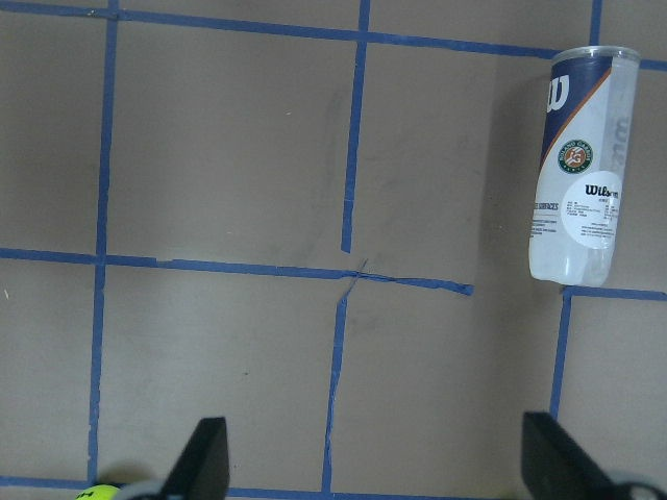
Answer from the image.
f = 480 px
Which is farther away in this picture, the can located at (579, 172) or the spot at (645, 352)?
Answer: Farther: the spot at (645, 352)
